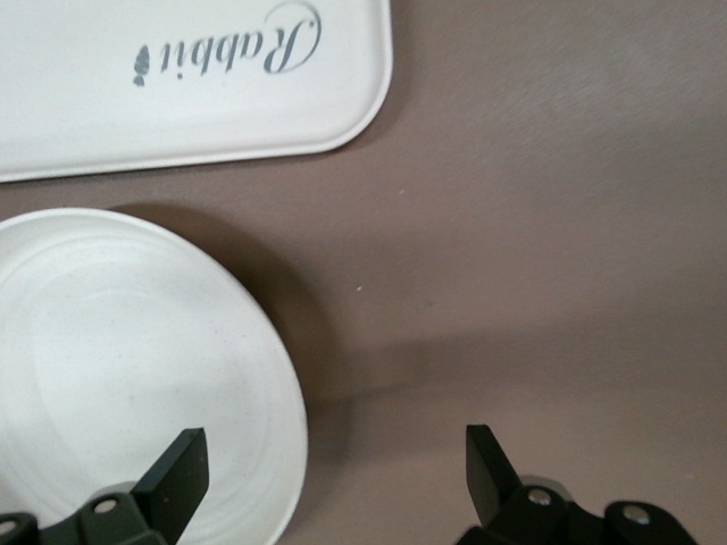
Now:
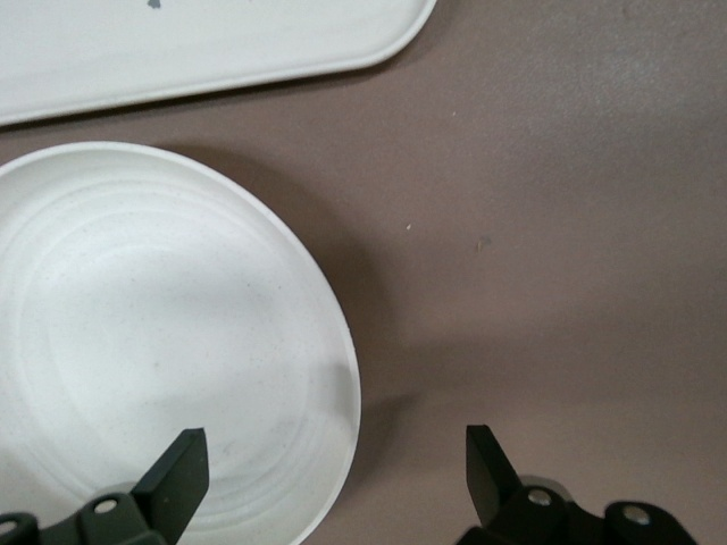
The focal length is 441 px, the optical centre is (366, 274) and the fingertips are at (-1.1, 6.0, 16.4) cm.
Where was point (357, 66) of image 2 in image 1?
[315, 150]
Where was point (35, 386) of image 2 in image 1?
[19, 409]
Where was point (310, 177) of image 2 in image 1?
[271, 240]
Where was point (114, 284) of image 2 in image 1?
[95, 323]
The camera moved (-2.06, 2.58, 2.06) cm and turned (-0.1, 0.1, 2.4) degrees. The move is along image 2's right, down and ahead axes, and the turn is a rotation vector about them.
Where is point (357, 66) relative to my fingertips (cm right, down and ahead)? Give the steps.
In image 1: (315, 150)
Lens distortion: small
Corrected for the turn = (315, 150) rotated by (0.1, -0.1, -2.4) degrees = (309, 151)
Shift in y = 151 − 66 = 85 px
Pixels from centre = 151 − 274 = -123 px
Depth = (focal length × move down − pixels from centre × move ahead) ÷ shift = (441 × 2.58 − (-123) × 2.06) ÷ 85 = (1137.78 − (-253.38)) ÷ 85 = 1391.16 ÷ 85 = 16.4 cm
Right of the camera = (x − centre x) × depth ÷ focal length = (357 − 366) × 16.4 ÷ 441 = -0.3 cm
Down from the camera = (y − centre y) × depth ÷ focal length = (66 − 274) × 16.4 ÷ 441 = -7.7 cm
Offset = (right, down, depth) − fingertips = (-0.3, -7.7, 16.4) − (-1.1, 6.0, 16.4) = (0.8, -13.7, 0.0) cm
Is that point where the fingertips would close? no
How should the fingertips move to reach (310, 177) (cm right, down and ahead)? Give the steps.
In image 1: (271, 240)
Lens distortion: small
Corrected for the turn = (271, 240) rotated by (0.1, -0.1, -2.4) degrees = (269, 243)
Shift in y = 243 − 177 = 66 px
Pixels from centre = 243 − 274 = -31 px
Depth = (focal length × move down − pixels from centre × move ahead) ÷ shift = (441 × 2.58 − (-31) × 2.06) ÷ 66 = (1137.78 − (-63.86)) ÷ 66 = 1201.64 ÷ 66 = 18.2 cm
Right of the camera = (x − centre x) × depth ÷ focal length = (310 − 366) × 18.2 ÷ 441 = -2.3 cm
Down from the camera = (y − centre y) × depth ÷ focal length = (177 − 274) × 18.2 ÷ 441 = -4.0 cm
Offset = (right, down, depth) − fingertips = (-2.3, -4.0, 18.2) − (-1.1, 6.0, 16.4) = (-1.2, -10.0, 1.8) cm
Is that point where the fingertips would close? no
